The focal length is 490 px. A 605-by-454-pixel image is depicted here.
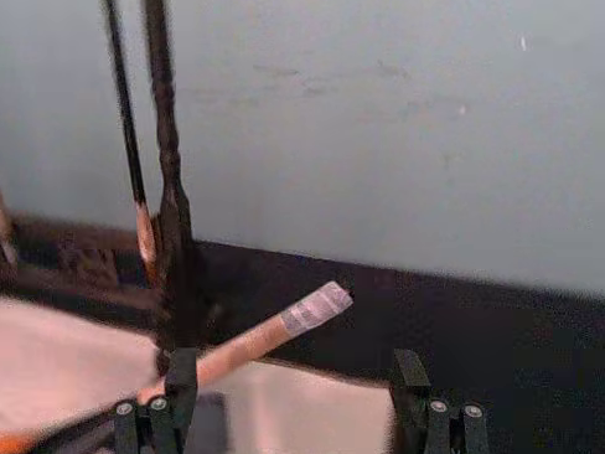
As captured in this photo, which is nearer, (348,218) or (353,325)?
(353,325)

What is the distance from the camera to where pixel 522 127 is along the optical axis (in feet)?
1.278

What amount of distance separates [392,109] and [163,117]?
0.212 meters

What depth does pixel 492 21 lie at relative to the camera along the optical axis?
360 millimetres

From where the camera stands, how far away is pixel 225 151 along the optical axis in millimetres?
473

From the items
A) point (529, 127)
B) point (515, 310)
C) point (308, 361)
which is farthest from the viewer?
point (515, 310)

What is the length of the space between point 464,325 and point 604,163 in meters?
0.165

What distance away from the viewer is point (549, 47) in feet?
1.177

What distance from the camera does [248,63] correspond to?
0.425 meters

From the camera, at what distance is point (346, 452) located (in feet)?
0.971

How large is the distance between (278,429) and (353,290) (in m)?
0.160

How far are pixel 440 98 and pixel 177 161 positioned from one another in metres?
0.225

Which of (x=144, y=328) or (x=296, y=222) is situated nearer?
(x=144, y=328)

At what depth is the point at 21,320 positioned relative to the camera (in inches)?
15.69

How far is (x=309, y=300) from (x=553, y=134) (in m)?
0.267

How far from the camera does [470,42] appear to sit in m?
0.370

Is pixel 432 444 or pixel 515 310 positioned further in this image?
pixel 515 310

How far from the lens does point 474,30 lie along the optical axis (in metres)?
0.366

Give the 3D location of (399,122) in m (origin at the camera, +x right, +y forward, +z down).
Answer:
(0.081, 0.413, -0.088)

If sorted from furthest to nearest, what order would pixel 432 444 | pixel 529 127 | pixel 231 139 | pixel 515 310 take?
pixel 231 139
pixel 515 310
pixel 529 127
pixel 432 444

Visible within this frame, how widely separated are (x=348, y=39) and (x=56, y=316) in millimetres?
336

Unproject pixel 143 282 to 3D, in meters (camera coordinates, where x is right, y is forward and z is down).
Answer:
(-0.110, 0.333, 0.038)

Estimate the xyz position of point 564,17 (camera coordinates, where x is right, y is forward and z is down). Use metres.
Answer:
(0.184, 0.347, -0.147)
